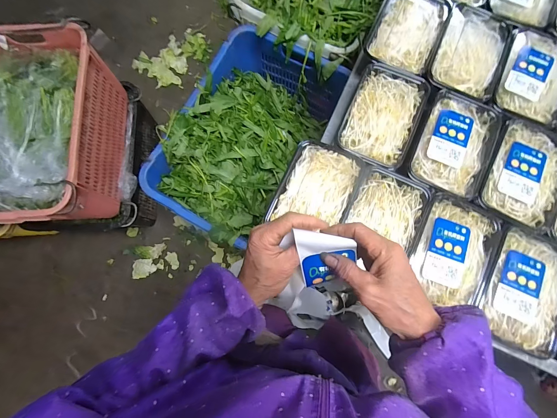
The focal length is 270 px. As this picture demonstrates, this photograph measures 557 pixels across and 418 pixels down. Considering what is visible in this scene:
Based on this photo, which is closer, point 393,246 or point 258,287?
point 393,246

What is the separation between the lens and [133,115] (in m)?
1.088

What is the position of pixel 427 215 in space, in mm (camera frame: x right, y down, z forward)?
(242, 11, 443)

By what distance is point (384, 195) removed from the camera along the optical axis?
18.04 inches

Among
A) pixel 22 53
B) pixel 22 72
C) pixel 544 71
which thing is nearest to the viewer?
pixel 544 71

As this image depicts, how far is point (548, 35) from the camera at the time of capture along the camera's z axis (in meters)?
0.519

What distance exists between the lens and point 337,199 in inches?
17.88

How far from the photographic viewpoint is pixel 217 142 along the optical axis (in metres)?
0.790

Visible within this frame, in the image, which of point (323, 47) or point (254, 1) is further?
point (254, 1)

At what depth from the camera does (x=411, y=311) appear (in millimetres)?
245

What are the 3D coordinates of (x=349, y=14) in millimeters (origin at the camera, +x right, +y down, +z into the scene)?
(211, -582, 813)

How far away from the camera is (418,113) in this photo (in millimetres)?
486

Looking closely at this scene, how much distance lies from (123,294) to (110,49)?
1305 millimetres

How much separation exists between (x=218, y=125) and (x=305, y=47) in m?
0.356

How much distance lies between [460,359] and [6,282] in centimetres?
172.7

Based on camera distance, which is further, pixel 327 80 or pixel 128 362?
pixel 327 80

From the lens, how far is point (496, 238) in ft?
1.457

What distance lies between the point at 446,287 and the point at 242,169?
0.586 m

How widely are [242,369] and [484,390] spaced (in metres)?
0.221

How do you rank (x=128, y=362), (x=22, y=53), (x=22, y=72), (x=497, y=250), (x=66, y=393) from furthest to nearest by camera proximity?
(x=22, y=53) → (x=22, y=72) → (x=497, y=250) → (x=128, y=362) → (x=66, y=393)

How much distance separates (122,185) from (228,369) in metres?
0.912

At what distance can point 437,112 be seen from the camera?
485 mm

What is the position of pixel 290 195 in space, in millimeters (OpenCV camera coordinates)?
(21, -24, 465)
